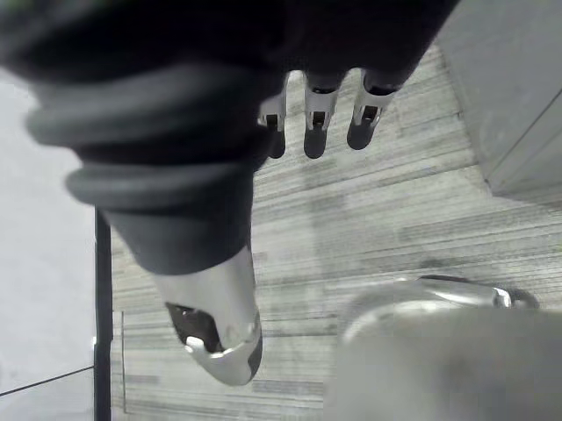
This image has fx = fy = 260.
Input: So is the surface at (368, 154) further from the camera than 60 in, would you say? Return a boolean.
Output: false
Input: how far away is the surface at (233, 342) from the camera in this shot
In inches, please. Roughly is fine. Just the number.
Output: 3
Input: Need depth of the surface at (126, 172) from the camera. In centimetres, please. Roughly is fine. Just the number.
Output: 5
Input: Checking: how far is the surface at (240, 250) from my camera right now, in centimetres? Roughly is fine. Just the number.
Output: 6
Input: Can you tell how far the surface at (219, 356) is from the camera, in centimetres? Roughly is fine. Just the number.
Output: 8
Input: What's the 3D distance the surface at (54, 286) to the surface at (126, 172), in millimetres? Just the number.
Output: 1044
